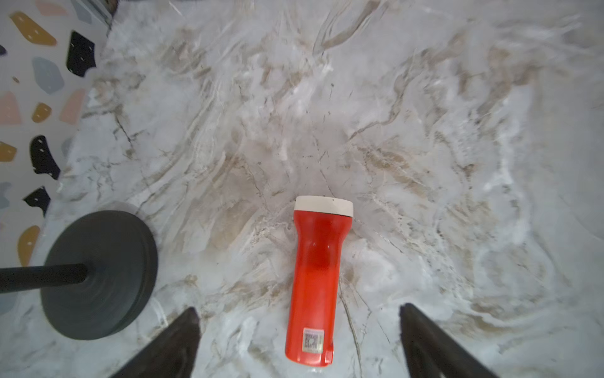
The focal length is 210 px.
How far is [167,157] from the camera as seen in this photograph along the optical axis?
0.759 ft

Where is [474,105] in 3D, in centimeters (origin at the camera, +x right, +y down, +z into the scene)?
(17.0, -8.3, 20.5)

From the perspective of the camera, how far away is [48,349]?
20.4 centimetres

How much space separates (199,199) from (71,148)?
0.180 meters

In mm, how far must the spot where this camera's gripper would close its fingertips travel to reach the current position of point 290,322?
74

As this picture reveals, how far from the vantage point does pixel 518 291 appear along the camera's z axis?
0.169m

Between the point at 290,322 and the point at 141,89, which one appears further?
the point at 141,89

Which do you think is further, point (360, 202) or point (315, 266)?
point (360, 202)

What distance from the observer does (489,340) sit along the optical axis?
16.4cm

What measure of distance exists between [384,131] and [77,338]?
33.6 cm

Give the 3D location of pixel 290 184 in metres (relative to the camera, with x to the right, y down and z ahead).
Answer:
(-0.008, -0.011, 0.209)

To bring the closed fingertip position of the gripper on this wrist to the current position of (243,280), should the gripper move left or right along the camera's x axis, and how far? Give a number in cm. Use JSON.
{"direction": "left", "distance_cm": 5.1}

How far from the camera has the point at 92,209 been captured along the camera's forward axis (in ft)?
0.750

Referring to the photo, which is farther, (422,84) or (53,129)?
(53,129)

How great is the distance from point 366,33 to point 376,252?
0.730 ft

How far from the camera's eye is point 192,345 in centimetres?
8.6

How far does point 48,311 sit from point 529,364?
0.410m

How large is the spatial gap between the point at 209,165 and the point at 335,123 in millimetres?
138

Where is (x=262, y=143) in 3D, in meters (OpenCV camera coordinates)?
(-0.038, -0.052, 0.222)

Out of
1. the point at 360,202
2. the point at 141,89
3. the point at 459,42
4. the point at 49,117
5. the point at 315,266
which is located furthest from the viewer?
the point at 49,117

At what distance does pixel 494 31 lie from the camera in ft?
0.719

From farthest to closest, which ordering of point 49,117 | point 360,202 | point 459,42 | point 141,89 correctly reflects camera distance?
point 49,117 > point 141,89 > point 459,42 > point 360,202

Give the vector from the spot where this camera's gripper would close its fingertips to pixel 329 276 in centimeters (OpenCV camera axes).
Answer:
(2.3, 0.6, 6.3)

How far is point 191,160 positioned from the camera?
0.227 meters

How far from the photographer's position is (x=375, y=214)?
193 millimetres

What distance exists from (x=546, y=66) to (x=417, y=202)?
18.1cm

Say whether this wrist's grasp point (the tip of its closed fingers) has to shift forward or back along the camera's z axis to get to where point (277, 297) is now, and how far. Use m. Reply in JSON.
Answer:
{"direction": "forward", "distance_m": 0.093}
